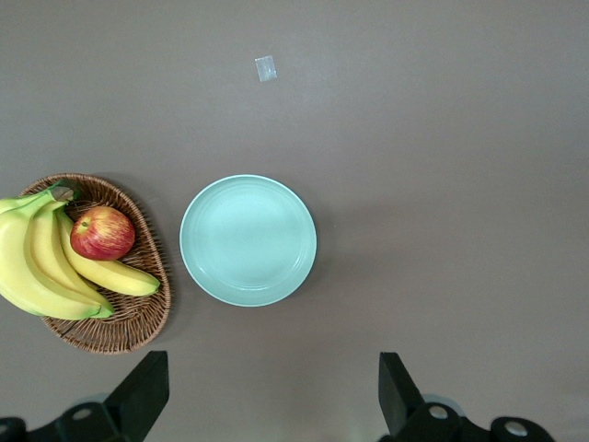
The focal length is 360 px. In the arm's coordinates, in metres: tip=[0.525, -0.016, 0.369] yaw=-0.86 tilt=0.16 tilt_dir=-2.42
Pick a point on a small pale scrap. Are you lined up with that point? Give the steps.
Small pale scrap: pixel (267, 71)
Where the gripper would land: (289, 204)
Gap right in the image ~ -0.027 m
Gap up in the image ~ 0.184 m
Image right, in the arm's axes = (cos(yaw), sin(yaw)) = (cos(-0.86), sin(-0.86)) = (0.652, -0.758)
Image up, in the arm's axes = (-sin(yaw), cos(yaw)) = (0.758, 0.652)
Move = gap right * image right + gap up * image up = -0.027 * (0.652, -0.758) + 0.184 * (0.758, 0.652) = (0.122, 0.140) m
Target = tip + move = (0.525, -0.016) + (0.122, 0.140) = (0.647, 0.124) m
Distance to move = sqrt(0.122**2 + 0.140**2) = 0.186 m
Lined up (within 0.02 m)? 0.186 >= 0.02, so no
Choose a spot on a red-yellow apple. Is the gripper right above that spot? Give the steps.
Red-yellow apple: pixel (103, 234)
Where the gripper would land: (289, 204)
Gap right in the image ~ -0.240 m
Gap up in the image ~ -0.021 m
Image right, in the arm's axes = (cos(yaw), sin(yaw)) = (cos(-0.86), sin(-0.86)) = (0.652, -0.758)
Image up, in the arm's axes = (-sin(yaw), cos(yaw)) = (0.758, 0.652)
Move = gap right * image right + gap up * image up = -0.240 * (0.652, -0.758) + (-0.021) * (0.758, 0.652) = (-0.172, 0.168) m
Target = tip + move = (0.525, -0.016) + (-0.172, 0.168) = (0.353, 0.152) m
Distance to move = sqrt((-0.172)**2 + 0.168**2) = 0.240 m
Lined up (within 0.02 m)? 0.240 >= 0.02, so no
